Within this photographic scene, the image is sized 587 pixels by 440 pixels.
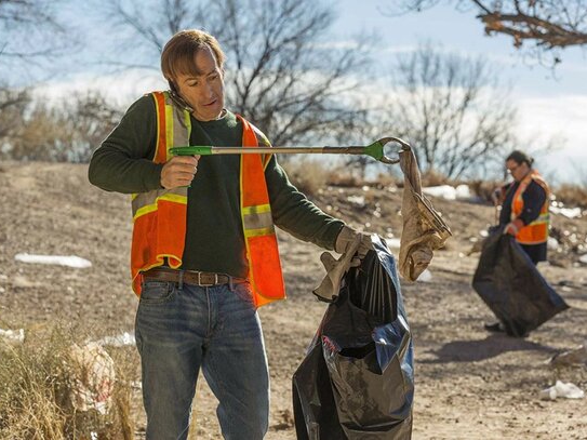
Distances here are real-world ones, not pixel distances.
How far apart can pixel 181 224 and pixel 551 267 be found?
43.9 ft

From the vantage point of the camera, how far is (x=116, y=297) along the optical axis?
31.9ft

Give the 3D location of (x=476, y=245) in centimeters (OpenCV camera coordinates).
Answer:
(163, 23, 1043)

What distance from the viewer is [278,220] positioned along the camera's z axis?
12.6 feet

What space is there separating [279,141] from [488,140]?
1818 cm

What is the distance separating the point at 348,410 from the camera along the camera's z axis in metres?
3.57

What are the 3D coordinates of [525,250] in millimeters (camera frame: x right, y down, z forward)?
(2014, 262, 10126)

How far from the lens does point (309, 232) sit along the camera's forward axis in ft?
12.4

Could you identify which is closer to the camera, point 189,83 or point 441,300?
point 189,83

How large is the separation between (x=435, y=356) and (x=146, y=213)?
5.66 m

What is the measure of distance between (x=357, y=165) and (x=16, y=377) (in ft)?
57.3

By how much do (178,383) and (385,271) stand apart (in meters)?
0.74

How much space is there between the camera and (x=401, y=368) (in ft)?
11.7

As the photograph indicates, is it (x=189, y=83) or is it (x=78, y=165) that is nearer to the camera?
(x=189, y=83)

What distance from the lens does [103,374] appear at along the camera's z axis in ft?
16.0

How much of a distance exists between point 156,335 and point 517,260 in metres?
6.56

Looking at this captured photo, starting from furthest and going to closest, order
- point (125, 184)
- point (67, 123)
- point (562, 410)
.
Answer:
point (67, 123) → point (562, 410) → point (125, 184)

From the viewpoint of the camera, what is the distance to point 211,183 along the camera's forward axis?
141 inches

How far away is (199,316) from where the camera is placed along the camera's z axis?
351 centimetres

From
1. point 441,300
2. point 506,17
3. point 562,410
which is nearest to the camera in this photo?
point 562,410

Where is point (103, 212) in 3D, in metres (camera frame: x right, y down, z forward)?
(-2.37, -0.09, 14.50)

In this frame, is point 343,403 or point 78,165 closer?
point 343,403

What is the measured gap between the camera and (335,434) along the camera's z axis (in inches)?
143
